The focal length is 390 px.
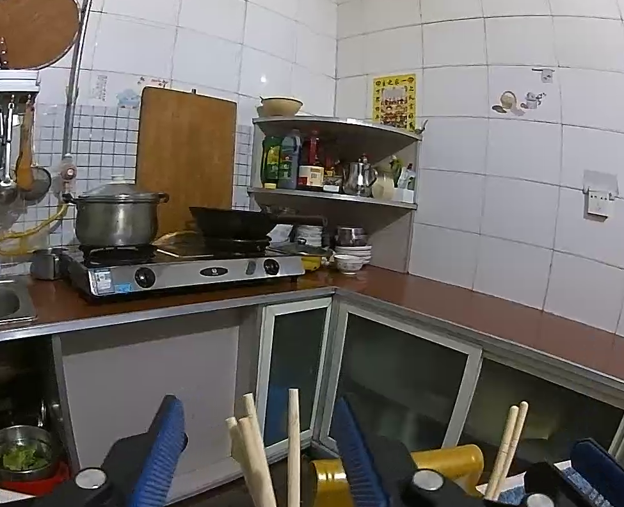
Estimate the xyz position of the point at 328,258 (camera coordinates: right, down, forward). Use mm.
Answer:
(73, 23, 1727)

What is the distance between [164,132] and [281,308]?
2.677 feet

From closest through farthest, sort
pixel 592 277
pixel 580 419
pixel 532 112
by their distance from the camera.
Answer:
pixel 580 419 → pixel 592 277 → pixel 532 112

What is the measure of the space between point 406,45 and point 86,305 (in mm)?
1798

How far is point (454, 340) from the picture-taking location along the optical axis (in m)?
1.048

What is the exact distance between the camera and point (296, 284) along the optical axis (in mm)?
1301

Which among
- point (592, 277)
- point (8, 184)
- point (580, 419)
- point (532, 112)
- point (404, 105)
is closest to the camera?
point (580, 419)

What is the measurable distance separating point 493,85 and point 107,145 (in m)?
1.555

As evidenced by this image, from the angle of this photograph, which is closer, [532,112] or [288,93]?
[532,112]

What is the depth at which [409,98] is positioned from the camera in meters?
1.767

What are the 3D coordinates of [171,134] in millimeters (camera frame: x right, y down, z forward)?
(-526, -473, 1418)

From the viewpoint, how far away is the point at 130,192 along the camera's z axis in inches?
38.50

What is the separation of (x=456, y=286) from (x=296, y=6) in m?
1.587

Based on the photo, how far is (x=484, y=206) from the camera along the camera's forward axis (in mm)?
1547

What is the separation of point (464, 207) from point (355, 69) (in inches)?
37.42

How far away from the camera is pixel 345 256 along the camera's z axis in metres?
1.710

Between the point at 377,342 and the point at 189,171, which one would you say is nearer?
the point at 377,342

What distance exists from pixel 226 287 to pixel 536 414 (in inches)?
38.49

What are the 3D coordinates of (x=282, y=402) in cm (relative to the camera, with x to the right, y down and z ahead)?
(-9.5, 51.4, 129.9)

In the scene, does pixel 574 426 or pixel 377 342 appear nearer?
pixel 574 426

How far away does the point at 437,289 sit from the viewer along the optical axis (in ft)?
4.969

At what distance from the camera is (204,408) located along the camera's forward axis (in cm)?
111.9

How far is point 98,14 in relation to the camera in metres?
1.122
